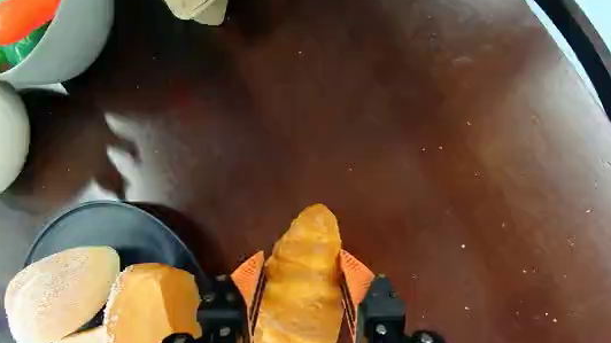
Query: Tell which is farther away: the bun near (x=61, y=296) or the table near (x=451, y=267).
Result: bun
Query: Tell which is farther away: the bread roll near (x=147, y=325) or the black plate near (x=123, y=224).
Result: black plate
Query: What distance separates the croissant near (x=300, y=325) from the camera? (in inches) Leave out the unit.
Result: 7
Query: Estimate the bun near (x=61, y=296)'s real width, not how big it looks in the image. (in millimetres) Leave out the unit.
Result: 68
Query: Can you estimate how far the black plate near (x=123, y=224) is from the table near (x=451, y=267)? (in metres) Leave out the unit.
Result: 0.28
